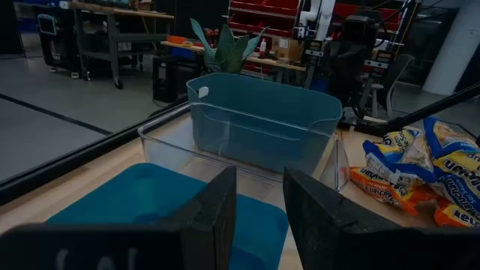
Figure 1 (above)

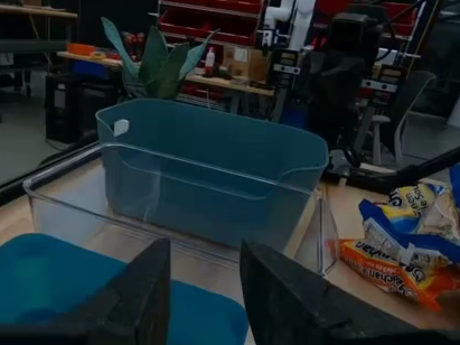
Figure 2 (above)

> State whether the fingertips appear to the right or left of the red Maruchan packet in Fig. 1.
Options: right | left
left
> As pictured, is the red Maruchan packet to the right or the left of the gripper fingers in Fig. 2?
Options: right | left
right
